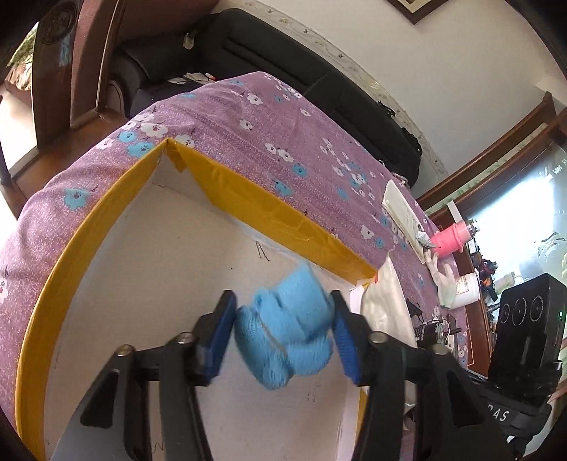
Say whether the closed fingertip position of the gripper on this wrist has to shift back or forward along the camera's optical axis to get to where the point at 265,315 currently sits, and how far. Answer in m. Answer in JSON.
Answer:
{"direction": "back", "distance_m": 0.028}

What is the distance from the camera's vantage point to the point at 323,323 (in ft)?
0.30

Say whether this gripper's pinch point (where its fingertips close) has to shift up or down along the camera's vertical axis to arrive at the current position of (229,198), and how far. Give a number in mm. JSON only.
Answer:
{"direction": "up", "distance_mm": 64}

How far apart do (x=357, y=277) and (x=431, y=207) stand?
5.671ft

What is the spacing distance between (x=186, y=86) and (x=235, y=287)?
110.8 centimetres

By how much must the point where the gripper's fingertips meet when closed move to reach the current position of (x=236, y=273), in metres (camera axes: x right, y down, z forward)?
(-0.033, -0.009, 0.025)

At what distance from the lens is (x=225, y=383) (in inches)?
4.38

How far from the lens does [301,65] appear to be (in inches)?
39.63

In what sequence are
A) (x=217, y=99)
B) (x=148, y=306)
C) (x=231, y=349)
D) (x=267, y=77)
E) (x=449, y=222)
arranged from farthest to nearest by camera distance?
(x=449, y=222) > (x=267, y=77) > (x=217, y=99) > (x=231, y=349) > (x=148, y=306)

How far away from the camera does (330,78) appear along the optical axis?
105.0 centimetres

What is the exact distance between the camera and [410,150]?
1.32 m

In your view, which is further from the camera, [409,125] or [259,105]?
[409,125]

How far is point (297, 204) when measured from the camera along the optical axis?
0.24m

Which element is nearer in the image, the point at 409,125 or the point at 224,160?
the point at 224,160

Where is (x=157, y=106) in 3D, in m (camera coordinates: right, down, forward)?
(-0.138, -0.146, 0.179)

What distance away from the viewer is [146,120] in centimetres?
16.1

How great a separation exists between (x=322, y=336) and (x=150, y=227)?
4.87 inches

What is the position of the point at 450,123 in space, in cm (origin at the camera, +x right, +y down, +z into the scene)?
(137.0, -93.3, 119.0)

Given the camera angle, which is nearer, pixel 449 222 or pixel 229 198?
pixel 229 198

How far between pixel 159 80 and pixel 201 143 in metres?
0.97

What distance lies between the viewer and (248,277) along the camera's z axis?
0.527 feet

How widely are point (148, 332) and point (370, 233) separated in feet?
1.05

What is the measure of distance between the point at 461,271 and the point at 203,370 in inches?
55.46

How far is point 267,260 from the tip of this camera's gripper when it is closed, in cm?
5.3

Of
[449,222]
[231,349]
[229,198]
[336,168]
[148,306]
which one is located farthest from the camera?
[449,222]

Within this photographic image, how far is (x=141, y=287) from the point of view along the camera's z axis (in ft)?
0.35

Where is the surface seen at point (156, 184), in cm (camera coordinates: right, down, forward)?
(-9.3, -3.9, 13.7)
